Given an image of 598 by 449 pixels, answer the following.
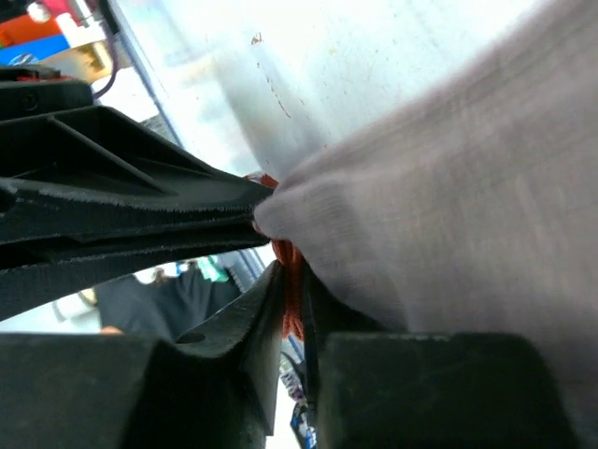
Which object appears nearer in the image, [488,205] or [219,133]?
[488,205]

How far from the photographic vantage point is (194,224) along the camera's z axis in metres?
0.118

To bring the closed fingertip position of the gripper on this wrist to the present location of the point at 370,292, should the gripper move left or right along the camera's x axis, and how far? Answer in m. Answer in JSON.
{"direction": "right", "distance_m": 0.022}

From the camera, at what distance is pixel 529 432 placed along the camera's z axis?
29 millimetres

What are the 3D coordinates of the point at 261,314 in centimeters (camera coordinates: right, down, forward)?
(-1.2, 2.5, 9.9)

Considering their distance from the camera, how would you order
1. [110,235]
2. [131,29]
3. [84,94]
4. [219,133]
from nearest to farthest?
[110,235] < [84,94] < [219,133] < [131,29]

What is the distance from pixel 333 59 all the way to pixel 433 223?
0.119 feet

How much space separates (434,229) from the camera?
0.067 metres

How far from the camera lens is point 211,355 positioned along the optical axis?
6.1cm

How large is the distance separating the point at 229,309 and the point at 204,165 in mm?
66

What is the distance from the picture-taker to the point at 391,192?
0.073 meters

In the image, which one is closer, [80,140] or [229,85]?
[80,140]

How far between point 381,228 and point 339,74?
0.034m

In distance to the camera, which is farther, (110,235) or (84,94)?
(84,94)

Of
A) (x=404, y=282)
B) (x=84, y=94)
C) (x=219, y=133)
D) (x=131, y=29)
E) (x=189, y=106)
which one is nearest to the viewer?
(x=404, y=282)

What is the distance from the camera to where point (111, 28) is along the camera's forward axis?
1.317 ft

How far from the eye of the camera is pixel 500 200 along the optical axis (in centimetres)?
5.0

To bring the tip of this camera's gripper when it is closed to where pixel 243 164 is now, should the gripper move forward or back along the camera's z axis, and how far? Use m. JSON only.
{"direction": "forward", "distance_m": 0.042}

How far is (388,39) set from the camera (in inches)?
2.14

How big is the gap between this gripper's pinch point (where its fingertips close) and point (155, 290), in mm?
1105

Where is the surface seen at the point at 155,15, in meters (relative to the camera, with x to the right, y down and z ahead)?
(-0.084, -0.115, 0.202)

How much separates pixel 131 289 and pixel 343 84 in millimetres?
1199

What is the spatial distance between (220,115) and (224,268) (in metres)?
0.576

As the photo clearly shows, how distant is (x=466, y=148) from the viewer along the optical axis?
0.050 meters

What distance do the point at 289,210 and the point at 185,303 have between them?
3.780 ft

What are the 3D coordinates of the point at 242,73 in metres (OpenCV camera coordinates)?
(-0.021, -0.049, 0.121)

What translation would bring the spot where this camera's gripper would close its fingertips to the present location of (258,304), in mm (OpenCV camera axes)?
(-8, 4, -49)
